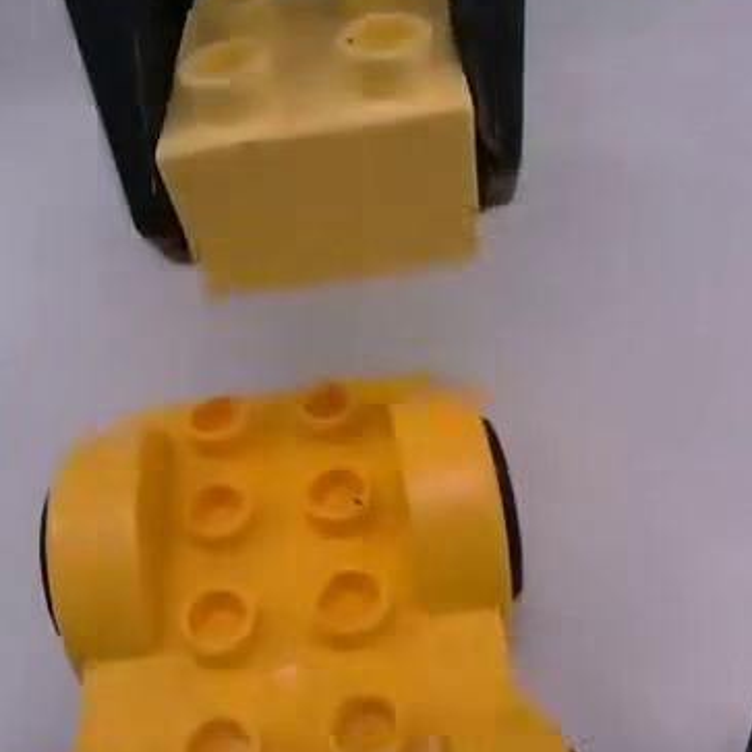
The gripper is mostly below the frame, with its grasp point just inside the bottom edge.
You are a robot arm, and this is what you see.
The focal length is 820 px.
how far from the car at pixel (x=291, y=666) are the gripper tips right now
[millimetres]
13 millimetres

